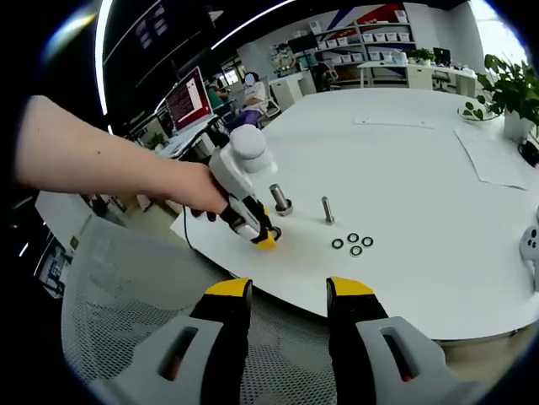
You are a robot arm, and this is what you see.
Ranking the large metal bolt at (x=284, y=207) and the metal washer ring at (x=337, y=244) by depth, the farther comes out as the large metal bolt.
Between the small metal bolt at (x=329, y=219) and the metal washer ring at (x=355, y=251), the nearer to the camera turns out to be the metal washer ring.
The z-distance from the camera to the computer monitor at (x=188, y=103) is 65.7 cm.
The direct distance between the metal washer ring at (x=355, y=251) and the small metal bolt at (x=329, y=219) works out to 7.4 cm.
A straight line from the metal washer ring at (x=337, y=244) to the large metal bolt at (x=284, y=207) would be 13.0 cm long.
